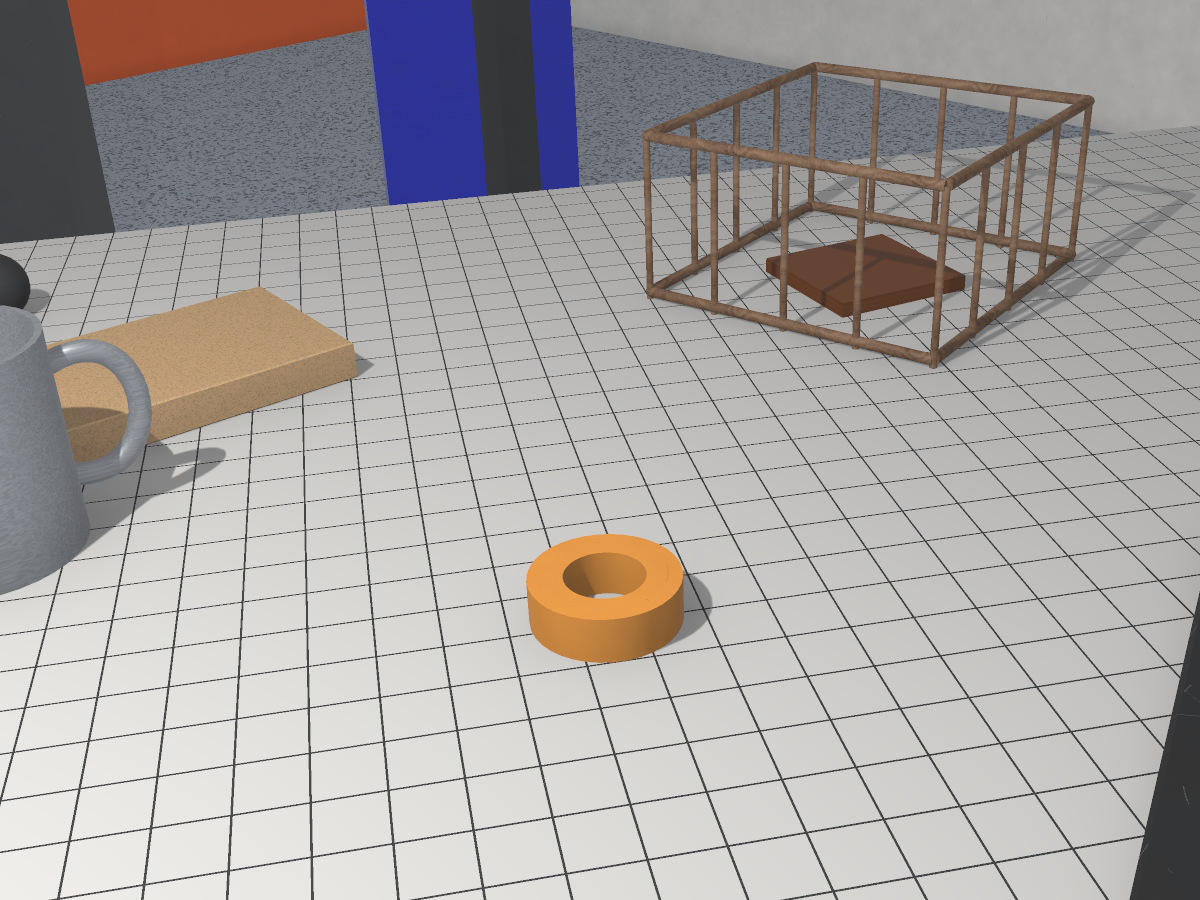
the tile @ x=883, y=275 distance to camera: 0.83 m.
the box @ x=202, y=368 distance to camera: 0.73 m.
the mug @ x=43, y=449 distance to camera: 0.58 m.
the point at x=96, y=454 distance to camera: 0.68 m.
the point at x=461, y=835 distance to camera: 0.45 m.
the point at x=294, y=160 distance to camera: 3.34 m.
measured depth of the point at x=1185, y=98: 3.11 m.
